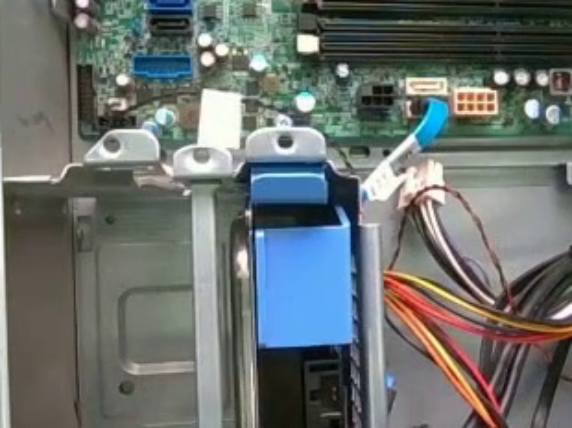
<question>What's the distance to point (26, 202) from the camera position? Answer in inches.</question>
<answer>I'd say 9.7 inches.</answer>
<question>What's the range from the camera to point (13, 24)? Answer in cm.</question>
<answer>Around 24.0 centimetres.</answer>
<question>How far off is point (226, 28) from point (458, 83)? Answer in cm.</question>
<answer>Estimated: 9.9 centimetres.</answer>
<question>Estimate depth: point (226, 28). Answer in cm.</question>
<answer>Depth: 30.3 centimetres.</answer>
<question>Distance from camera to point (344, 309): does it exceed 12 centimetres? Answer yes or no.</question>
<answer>Yes.</answer>
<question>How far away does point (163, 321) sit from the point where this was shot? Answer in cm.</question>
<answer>That's 31.8 centimetres.</answer>
